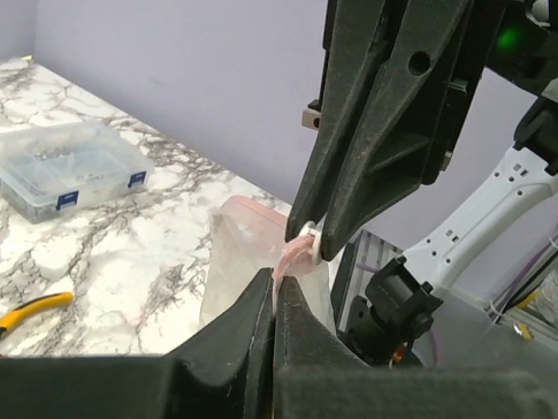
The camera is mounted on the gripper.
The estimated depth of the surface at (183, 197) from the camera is 0.74 m.
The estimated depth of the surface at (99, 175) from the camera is 0.64 m.
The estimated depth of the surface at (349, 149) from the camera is 0.18 m.
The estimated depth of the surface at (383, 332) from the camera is 0.58 m.
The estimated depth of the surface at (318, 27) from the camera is 0.76 m.
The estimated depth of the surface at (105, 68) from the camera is 0.89 m.
